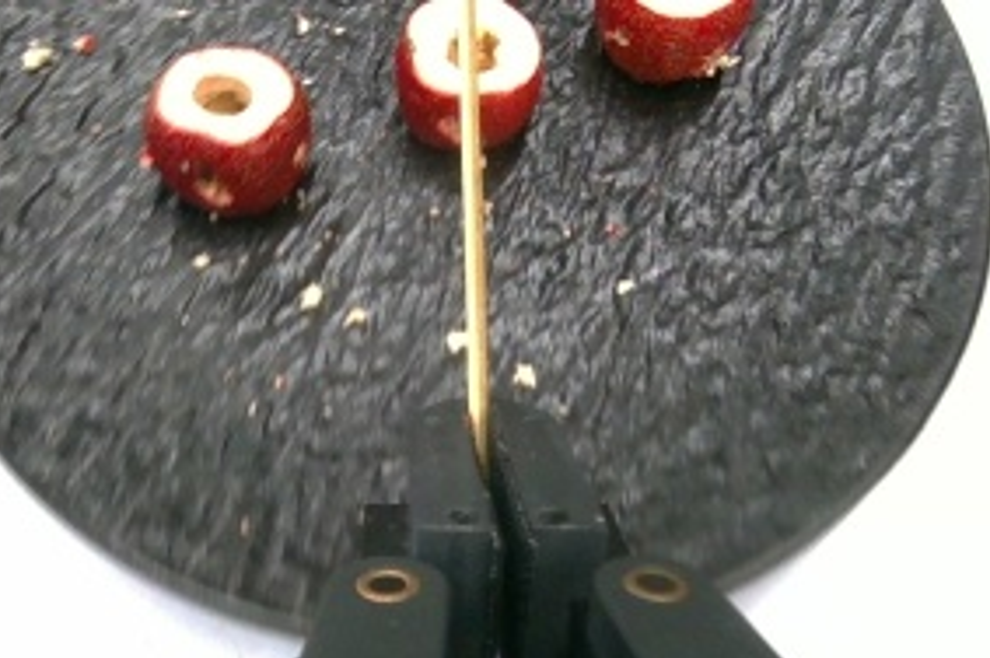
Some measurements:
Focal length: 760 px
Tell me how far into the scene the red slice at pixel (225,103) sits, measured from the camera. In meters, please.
About 0.144 m.
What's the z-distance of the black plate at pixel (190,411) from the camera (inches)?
About 5.3 in.
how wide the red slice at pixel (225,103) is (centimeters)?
About 3.0 cm.
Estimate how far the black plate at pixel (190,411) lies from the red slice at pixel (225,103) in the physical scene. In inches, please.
About 2.4 in.
